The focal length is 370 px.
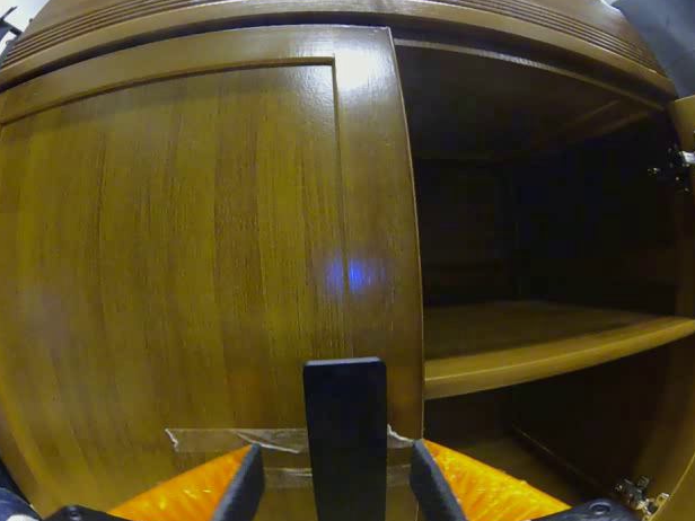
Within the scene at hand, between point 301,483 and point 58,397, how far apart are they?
0.143m

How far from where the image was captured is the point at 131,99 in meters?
0.148

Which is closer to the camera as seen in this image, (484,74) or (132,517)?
(132,517)

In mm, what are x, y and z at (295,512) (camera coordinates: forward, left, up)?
(143, 28, -148)

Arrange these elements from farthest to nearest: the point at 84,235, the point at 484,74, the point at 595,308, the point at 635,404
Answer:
1. the point at 595,308
2. the point at 635,404
3. the point at 484,74
4. the point at 84,235

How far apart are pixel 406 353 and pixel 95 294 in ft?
0.503

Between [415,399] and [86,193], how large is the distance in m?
0.200

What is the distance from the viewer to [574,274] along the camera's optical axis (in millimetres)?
391

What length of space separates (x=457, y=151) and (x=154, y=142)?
0.422 meters

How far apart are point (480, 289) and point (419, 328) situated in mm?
426

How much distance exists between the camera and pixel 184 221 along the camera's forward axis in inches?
5.94

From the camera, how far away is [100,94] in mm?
145

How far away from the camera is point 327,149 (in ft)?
0.527

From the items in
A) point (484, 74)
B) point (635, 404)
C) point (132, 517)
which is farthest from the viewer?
point (635, 404)

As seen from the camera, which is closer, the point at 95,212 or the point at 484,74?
the point at 95,212

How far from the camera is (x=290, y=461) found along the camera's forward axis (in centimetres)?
14.7

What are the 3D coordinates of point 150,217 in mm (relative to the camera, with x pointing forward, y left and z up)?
(149, 91, 25)

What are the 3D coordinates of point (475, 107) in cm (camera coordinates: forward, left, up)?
(29.3, -11.7, 16.3)

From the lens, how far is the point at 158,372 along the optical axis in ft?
0.477

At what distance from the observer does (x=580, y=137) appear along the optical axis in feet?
1.094

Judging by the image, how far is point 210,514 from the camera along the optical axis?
0.074 m

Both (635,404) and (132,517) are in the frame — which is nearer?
(132,517)

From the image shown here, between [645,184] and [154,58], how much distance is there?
1.352ft
